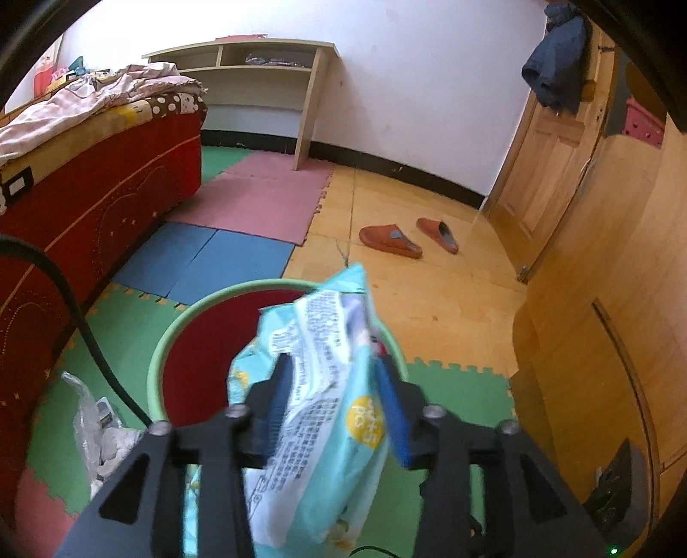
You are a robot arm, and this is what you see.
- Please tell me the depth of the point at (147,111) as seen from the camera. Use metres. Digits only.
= 0.458
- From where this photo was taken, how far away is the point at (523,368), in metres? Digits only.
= 0.556
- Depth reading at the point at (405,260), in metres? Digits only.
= 0.923
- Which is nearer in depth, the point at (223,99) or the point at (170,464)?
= point at (170,464)
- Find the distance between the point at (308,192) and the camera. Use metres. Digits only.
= 1.172
